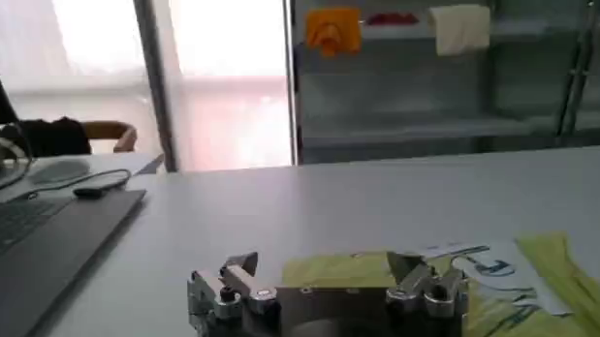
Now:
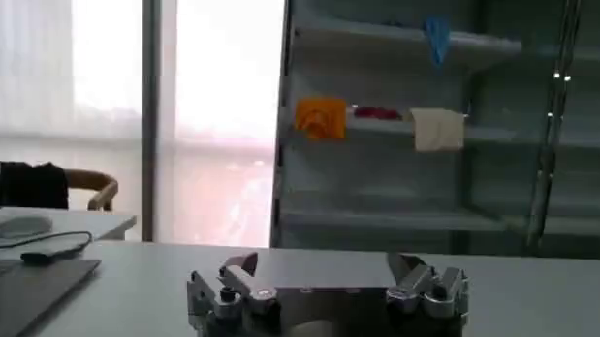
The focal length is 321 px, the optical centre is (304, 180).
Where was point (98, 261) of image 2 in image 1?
[144, 191]
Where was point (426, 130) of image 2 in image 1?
[448, 30]
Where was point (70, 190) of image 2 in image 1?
[90, 140]
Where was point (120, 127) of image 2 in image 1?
[124, 71]
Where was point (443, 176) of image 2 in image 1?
[465, 83]
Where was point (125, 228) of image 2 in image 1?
[155, 165]
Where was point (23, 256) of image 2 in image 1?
[76, 191]
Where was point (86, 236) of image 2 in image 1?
[124, 173]
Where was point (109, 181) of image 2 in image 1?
[126, 128]
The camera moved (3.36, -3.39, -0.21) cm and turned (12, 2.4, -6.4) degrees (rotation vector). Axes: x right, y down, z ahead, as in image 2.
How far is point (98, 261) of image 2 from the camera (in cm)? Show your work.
Match in image 1: (144, 191)
Lens distortion: small
With the camera's turn undone = (144, 191) rotated by (-12, -2.4, 6.4) degrees = (119, 241)
Shift in x = 119 − 98 = 21 px
Pixels from centre = 119 − 304 = -185 px
Depth = (focal length × move right − pixels from centre × move ahead) ÷ shift = (321 × 3.36 − (-185) × (-0.21)) ÷ 21 = (1078.56 − 38.85) ÷ 21 = 1039.71 ÷ 21 = 49.5 cm
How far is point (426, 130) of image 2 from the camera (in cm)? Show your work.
Match in image 1: (448, 30)
Lens distortion: small
With the camera's turn undone = (448, 30) rotated by (-12, -2.4, 6.4) degrees = (434, 122)
Shift in x = 434 − 426 = 8 px, too small to triangulate
Depth ≈ 118.9 cm
